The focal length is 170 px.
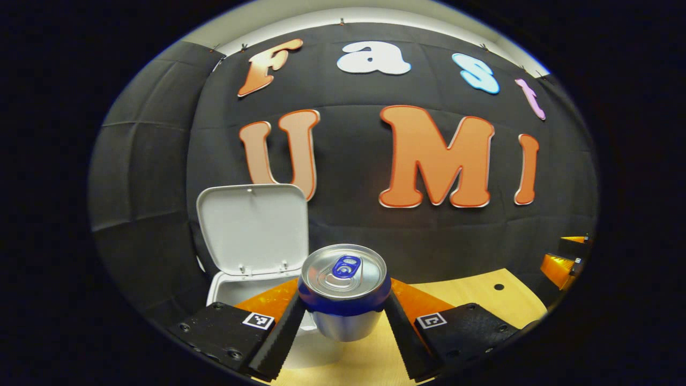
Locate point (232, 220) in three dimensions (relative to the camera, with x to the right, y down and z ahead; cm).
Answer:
(-19.6, 4.7, 26.0)

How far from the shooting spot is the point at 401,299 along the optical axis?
3.57 inches

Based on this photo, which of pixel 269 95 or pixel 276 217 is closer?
pixel 276 217

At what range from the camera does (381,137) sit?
0.438 metres

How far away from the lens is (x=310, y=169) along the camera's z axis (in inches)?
18.95

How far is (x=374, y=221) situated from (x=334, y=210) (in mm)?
125

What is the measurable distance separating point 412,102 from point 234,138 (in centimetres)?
63.6

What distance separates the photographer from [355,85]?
422mm

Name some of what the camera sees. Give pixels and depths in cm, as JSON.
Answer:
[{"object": "white garbage bin", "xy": [230, 290], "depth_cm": 25.5}]

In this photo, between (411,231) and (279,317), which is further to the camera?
(411,231)

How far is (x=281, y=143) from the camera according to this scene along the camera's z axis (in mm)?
496

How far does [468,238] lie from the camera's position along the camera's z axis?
1.546 ft

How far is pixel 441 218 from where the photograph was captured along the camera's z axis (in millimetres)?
468

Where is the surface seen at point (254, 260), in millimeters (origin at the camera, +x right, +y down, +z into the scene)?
(-178, 146, 296)

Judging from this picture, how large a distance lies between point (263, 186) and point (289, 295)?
0.224 m

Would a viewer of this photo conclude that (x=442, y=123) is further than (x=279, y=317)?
Yes

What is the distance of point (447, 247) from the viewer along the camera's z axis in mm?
494

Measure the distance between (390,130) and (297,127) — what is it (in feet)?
0.869
